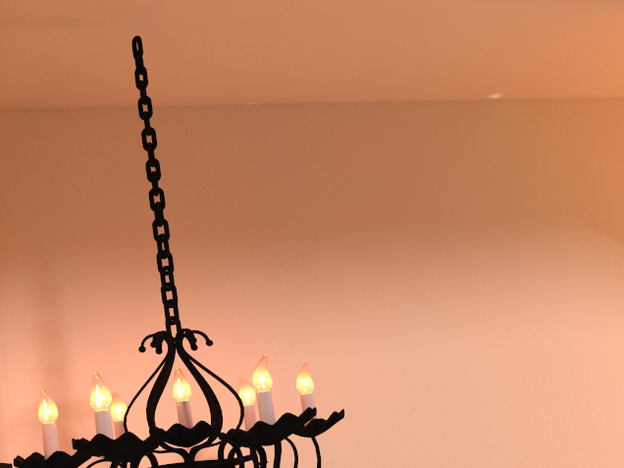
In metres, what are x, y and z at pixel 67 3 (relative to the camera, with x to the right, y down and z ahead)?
(-0.48, -0.45, 1.76)

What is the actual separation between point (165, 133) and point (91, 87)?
219 mm

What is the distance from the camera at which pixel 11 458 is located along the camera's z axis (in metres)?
1.93

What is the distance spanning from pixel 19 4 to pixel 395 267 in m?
1.10

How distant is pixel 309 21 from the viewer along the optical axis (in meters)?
1.96

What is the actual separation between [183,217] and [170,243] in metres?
0.08

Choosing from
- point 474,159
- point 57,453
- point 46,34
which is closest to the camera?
point 57,453

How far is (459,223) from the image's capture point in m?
2.38

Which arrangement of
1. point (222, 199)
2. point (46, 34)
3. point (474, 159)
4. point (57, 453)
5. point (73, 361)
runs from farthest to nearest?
point (474, 159), point (222, 199), point (73, 361), point (46, 34), point (57, 453)

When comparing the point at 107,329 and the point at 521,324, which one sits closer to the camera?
the point at 107,329

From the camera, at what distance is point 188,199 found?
2.21m

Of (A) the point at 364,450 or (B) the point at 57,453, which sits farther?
(A) the point at 364,450

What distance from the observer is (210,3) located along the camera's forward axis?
6.01 feet

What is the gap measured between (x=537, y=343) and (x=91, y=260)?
3.89ft

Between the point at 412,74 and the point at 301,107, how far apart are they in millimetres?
308

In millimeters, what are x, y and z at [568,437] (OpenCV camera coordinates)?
(686, 541, 2279)

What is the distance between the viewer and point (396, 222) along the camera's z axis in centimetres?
234

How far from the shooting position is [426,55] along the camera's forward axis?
2203 millimetres

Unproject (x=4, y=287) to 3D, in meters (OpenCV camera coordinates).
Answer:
(-0.72, 0.13, 2.04)

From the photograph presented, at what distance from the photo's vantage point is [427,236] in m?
2.35

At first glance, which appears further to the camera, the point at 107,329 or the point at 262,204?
the point at 262,204

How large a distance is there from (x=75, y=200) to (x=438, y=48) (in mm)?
960

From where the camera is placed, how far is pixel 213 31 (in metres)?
1.95
